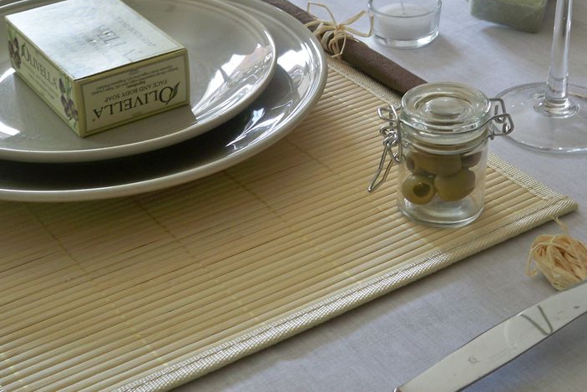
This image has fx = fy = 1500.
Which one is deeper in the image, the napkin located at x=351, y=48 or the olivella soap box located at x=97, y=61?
the napkin
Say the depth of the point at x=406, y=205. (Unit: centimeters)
70.9 centimeters
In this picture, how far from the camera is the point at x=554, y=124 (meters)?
0.791 meters
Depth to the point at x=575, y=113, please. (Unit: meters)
0.801 meters
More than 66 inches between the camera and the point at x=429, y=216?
nope
